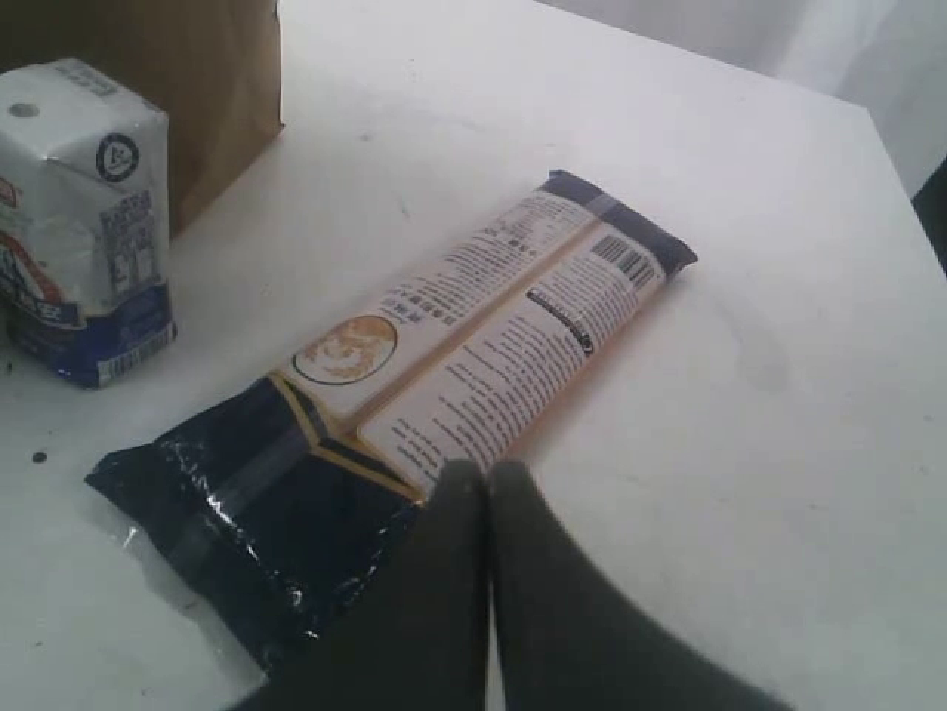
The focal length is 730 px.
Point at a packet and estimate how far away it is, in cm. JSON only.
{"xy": [446, 372], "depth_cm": 29.1}
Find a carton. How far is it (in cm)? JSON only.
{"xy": [82, 222], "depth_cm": 23.1}
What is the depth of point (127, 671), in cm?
21.5
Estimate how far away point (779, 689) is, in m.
0.259
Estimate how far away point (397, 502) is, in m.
0.250
